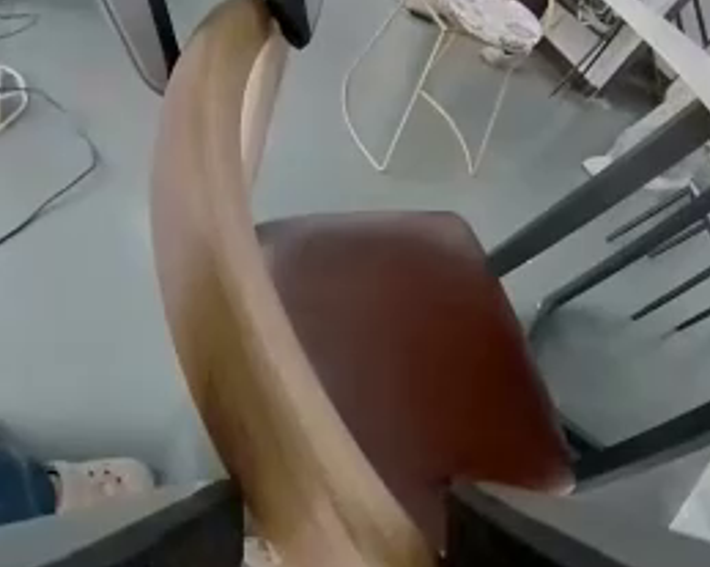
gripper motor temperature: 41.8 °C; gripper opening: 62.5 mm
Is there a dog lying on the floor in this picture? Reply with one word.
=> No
Give me the range from the camera to the backrest at pixel 256,313. Tell me briefly.
=> About 9 cm from the camera.
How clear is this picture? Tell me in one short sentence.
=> The picture is somewhat soft and blurry.
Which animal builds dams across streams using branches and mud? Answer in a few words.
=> The beaver
how far away is the point at 503,72 from the camera in this shot
Answer in a sentence.
=> The camera is 189 cm from the point at 503,72.
How distant is the point at 530,319 from the backrest at pixel 256,313? Tell me briefly.
=> Best guess: 115 cm.
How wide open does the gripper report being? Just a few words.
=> 62.5 mm
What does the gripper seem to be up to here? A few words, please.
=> Approaching or moving a chair
